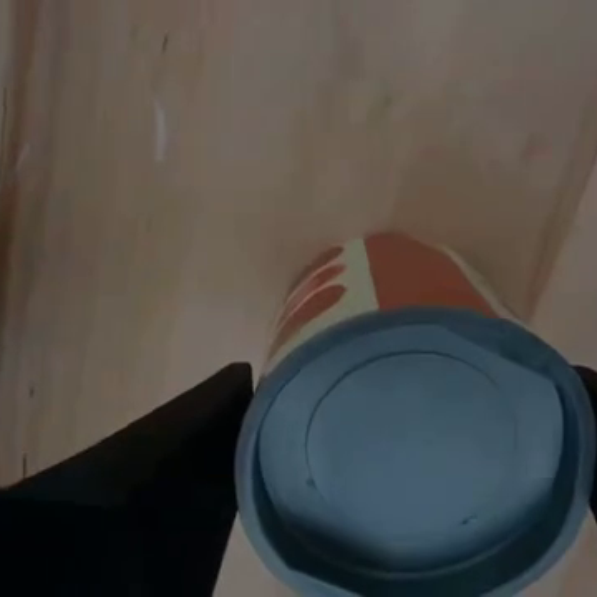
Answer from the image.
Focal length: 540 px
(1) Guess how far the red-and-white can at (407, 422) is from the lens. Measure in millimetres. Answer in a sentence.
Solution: The camera is 91 millimetres from the red-and-white can at (407, 422).
